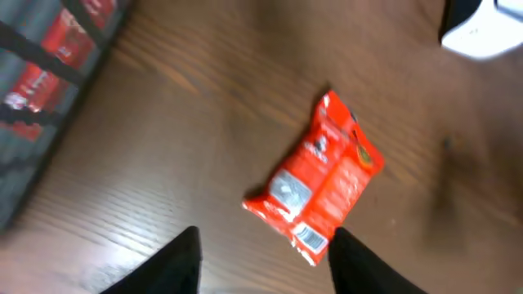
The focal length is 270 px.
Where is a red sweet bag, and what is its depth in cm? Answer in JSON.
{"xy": [319, 182], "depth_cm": 28.8}
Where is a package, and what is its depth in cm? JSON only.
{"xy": [35, 94], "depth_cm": 16.0}
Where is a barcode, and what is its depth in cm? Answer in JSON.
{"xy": [315, 241], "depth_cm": 29.5}
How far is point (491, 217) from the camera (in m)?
0.395
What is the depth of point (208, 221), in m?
0.292
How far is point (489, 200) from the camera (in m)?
0.393
